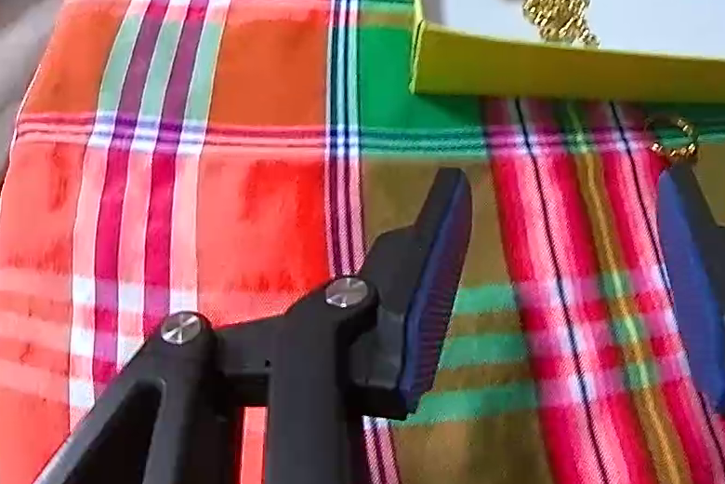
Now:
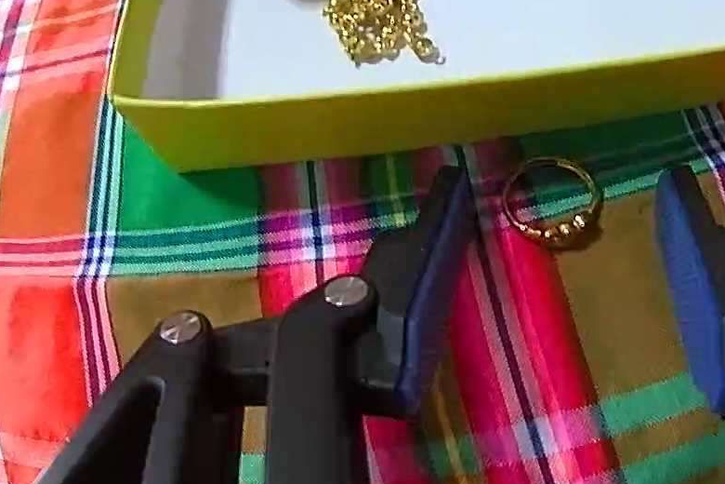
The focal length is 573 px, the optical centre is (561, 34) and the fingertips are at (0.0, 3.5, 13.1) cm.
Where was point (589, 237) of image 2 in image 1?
[692, 161]
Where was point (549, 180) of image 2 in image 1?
[664, 128]
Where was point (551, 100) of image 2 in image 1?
[668, 81]
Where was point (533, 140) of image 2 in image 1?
[653, 106]
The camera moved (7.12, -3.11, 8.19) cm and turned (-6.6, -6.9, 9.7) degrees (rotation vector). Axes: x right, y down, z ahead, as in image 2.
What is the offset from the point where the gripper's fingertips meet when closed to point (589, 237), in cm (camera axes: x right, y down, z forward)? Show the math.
Same point in image 1: (692, 161)
Lens distortion: small
Without the rotation = (692, 161) rotated by (6.6, 6.9, -9.7) degrees = (779, 67)
Parallax in x = 779 - 589 = 190 px
Pixels from centre = 779 - 561 = 218 px
Depth = (focal length * move right - pixels from centre * move ahead) / parallax = (573 * 7.12 - 218 * 8.19) / 190 = (4079.76 - 1785.42) / 190 = 2294.34 / 190 = 12.1 cm
Right of the camera ≈ 0.6 cm
Down from the camera ≈ 4.5 cm
Offset = (right, down, depth) - fingertips = (0.6, 4.5, 12.1) - (0.0, 3.5, 13.1) = (0.6, 1.0, -1.0) cm
Between the fingers? yes
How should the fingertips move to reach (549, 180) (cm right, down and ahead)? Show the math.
Same point in image 1: (664, 128)
Lens distortion: small
Without the rotation = (664, 128) rotated by (6.6, 6.9, -9.7) degrees = (745, 38)
Parallax in x = 745 - 549 = 196 px
Pixels from centre = 745 - 561 = 184 px
Depth = (focal length * move right - pixels from centre * move ahead) / parallax = (573 * 7.12 - 184 * 8.19) / 196 = (4079.76 - 1506.96) / 196 = 2572.8 / 196 = 13.1 cm
Right of the camera = (x - centre x) * depth / focal length = (549 - 561) * 13.1 / 573 = -0.3 cm
Down from the camera = (y - centre y) * depth / focal length = (180 - 34) * 13.1 / 573 = 3.3 cm
Offset = (right, down, depth) - fingertips = (-0.3, 3.3, 13.1) - (0.0, 3.5, 13.1) = (-0.3, -0.2, 0.0) cm
Between the fingers? yes
